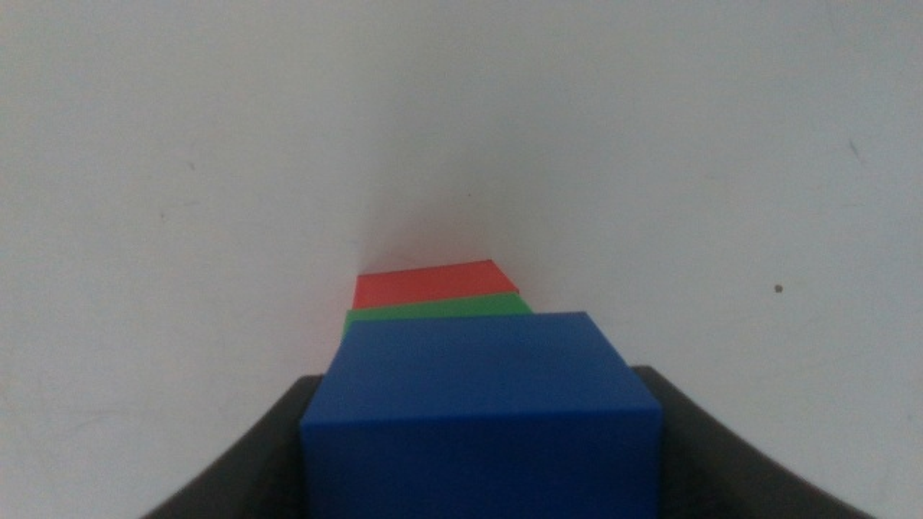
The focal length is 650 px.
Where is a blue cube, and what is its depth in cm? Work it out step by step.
Location: (482, 417)
Endpoints: (305, 415), (661, 415)
Size in the image = 661 − 305 = 356 px
Real size ≈ 5.4 cm
Depth = focal length × real size / size in the image = 650 × 5.4 / 356 = 9.9 cm
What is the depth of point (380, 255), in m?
0.24
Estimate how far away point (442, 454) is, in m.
0.10
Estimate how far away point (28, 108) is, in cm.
21.8
